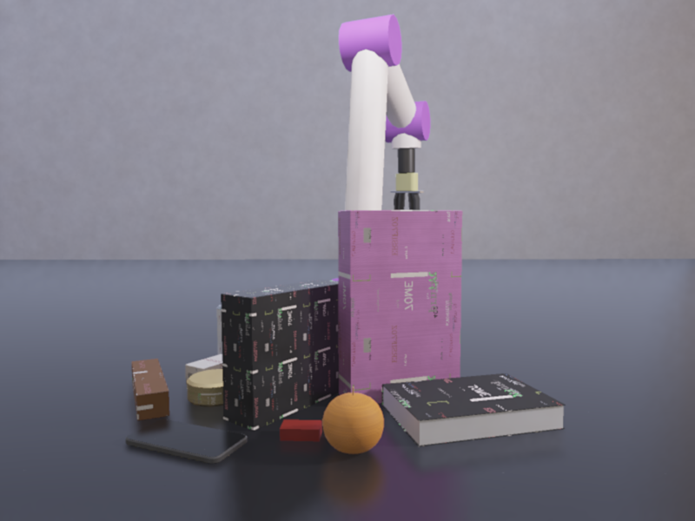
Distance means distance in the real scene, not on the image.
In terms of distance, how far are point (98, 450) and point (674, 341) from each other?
1197 mm

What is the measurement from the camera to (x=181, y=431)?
25.14 inches

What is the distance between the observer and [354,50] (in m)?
1.082

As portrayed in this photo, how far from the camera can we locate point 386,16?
1060 millimetres

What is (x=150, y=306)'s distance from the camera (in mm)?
1659

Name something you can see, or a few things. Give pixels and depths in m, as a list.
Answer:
- block (301, 430): 0.629 m
- box (149, 390): 0.711 m
- book (470, 408): 0.649 m

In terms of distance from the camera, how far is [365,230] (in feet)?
2.399

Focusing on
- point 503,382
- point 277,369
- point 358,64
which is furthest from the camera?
point 358,64

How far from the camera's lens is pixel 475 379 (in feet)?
2.531

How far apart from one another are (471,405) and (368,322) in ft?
0.614

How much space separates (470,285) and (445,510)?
1.775 meters

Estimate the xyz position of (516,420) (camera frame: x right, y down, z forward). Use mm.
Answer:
(221, 210, 647)

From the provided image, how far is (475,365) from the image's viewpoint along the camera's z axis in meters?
0.964

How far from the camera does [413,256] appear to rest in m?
0.760

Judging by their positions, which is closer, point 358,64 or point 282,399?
point 282,399

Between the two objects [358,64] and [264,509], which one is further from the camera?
[358,64]

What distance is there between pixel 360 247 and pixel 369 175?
36.7 centimetres

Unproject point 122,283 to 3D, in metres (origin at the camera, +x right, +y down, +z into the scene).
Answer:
(-1.041, 0.106, 2.282)
